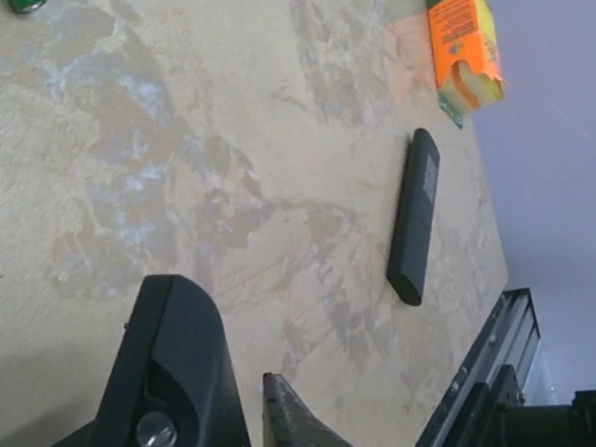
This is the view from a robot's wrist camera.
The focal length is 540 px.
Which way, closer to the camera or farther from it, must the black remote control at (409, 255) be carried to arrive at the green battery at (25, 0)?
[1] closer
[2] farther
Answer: 1
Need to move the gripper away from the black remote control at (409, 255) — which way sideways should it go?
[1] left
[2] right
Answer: 1
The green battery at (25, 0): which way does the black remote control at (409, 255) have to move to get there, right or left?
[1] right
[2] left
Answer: 2
